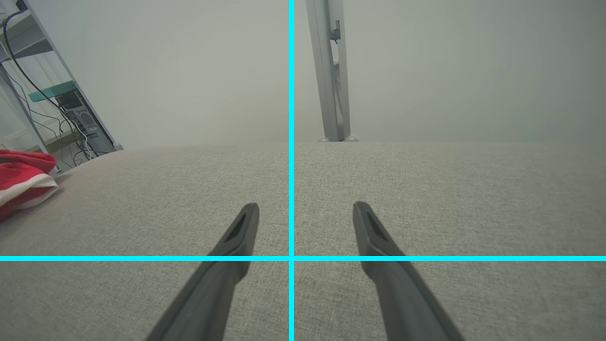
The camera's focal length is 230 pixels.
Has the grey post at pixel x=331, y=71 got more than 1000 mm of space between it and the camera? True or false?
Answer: False
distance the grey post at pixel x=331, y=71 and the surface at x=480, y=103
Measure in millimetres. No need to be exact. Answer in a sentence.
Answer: From the grey post at pixel x=331, y=71 to the surface at x=480, y=103 it is 330 mm.
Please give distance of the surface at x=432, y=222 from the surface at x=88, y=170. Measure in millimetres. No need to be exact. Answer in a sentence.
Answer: The direct distance between the surface at x=432, y=222 and the surface at x=88, y=170 works out to 585 mm.
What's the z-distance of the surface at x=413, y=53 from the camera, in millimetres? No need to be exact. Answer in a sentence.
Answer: As far as I can tell, the surface at x=413, y=53 is 470 mm from the camera.
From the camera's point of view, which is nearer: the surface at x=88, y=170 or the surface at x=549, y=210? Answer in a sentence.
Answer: Looking at the surface at x=88, y=170 and the surface at x=549, y=210, the camera sits closer to the surface at x=549, y=210.
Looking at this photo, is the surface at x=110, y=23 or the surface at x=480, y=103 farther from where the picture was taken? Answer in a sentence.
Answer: Between the surface at x=110, y=23 and the surface at x=480, y=103, the one lying at greater depth is the surface at x=110, y=23.
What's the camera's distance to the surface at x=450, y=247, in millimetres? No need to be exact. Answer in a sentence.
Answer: The range from the camera to the surface at x=450, y=247 is 153 mm.
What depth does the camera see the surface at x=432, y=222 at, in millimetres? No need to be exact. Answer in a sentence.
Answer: The z-distance from the camera to the surface at x=432, y=222 is 174 mm.
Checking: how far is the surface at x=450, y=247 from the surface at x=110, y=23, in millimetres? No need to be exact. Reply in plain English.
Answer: Straight-line distance, the surface at x=450, y=247 to the surface at x=110, y=23: 1000 mm.
